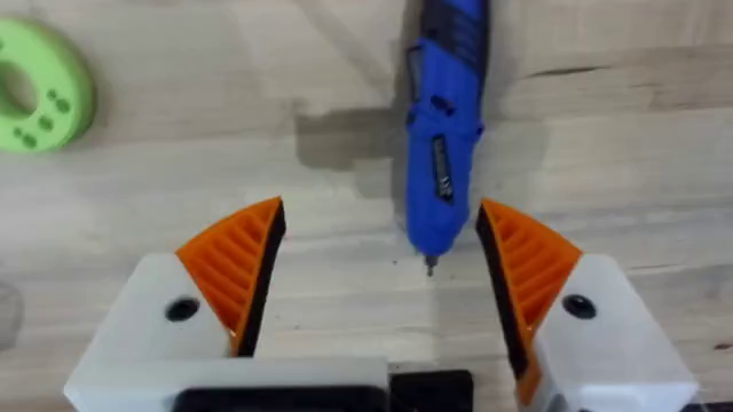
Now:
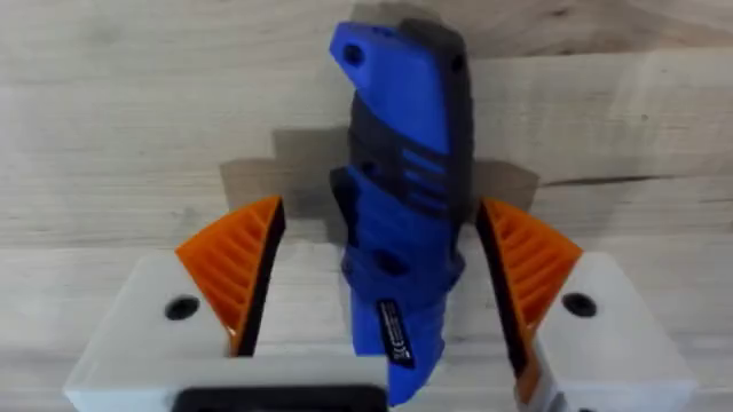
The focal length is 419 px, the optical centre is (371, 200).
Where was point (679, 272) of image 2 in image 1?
[626, 148]
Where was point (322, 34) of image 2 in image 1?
out of view
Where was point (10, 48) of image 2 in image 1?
out of view
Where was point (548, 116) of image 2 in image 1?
[529, 23]
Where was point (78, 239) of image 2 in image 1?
[200, 130]
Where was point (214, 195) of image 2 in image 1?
[311, 87]
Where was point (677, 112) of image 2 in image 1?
[604, 21]
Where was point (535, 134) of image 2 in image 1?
[523, 37]
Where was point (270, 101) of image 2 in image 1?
[359, 13]
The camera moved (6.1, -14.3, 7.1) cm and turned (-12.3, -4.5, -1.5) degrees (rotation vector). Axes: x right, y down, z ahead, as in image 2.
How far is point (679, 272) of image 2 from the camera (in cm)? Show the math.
Same point in image 1: (626, 148)
Lens distortion: small
Without the rotation = (626, 148) rotated by (12.3, 4.5, 1.5) degrees = (691, 55)
Shift in y = 55 - 272 = -217 px
Pixels from centre = 55 - 200 = -145 px
Depth = (focal length · move down - pixels from centre · move ahead) / shift = (419 · (-14.3) - (-145) · 7.1) / (-217) = (-5991.7 - (-1029.5)) / (-217) = -4962.2 / (-217) = 22.9 cm
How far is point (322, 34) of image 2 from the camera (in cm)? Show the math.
Same point in image 1: out of view, so can't triangulate
Depth by eye ≈ 16.4 cm
